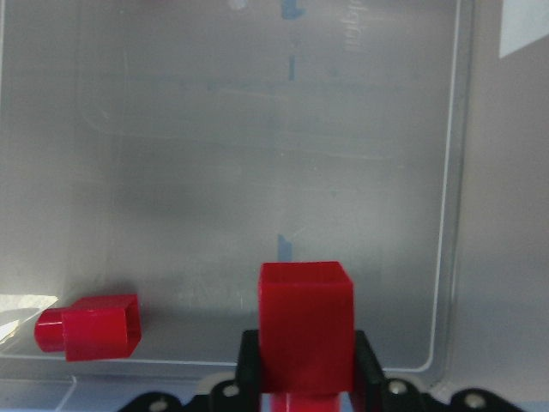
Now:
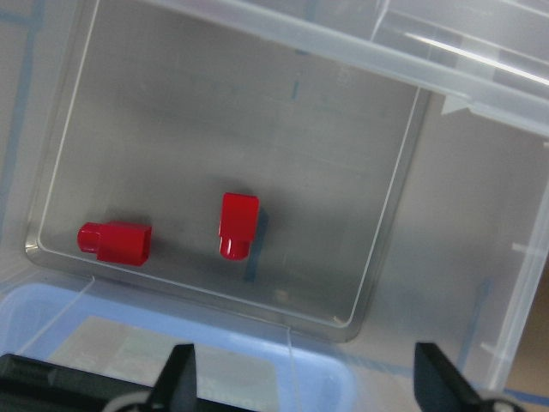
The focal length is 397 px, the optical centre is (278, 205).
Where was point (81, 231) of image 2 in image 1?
[39, 324]
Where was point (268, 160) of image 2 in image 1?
[275, 171]
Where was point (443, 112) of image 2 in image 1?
[501, 54]
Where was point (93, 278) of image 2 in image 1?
[73, 379]
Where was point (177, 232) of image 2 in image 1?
[174, 293]
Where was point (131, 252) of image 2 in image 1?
[113, 341]
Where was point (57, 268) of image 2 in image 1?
[22, 376]
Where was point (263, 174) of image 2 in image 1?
[273, 190]
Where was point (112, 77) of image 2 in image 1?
[41, 103]
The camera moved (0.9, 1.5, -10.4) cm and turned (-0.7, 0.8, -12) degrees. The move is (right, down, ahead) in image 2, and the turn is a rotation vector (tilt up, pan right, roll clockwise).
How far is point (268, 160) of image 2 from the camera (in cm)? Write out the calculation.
Match in image 1: (275, 171)
Lens distortion: small
With the camera's turn undone = (275, 171) rotated by (0.7, -0.8, 12) degrees = (277, 166)
Parallax in x = 277 − 268 = 9 px, too small to triangulate
Depth ≈ 37.8 cm
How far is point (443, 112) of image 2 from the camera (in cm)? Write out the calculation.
Match in image 1: (501, 54)
Lens distortion: small
With the camera's turn undone = (501, 54) rotated by (0.7, -0.8, 12) degrees = (521, 99)
Parallax in x = 521 − 443 = 78 px
Pixels from centre = 521 − 278 = 243 px
Depth = (focal length × move right − pixels from centre × move ahead) / parallax = (397 × 0.9 − 243 × (-10.4)) / 78 = (357.3 − (-2527.2)) / 78 = 2884.5 / 78 = 37.0 cm
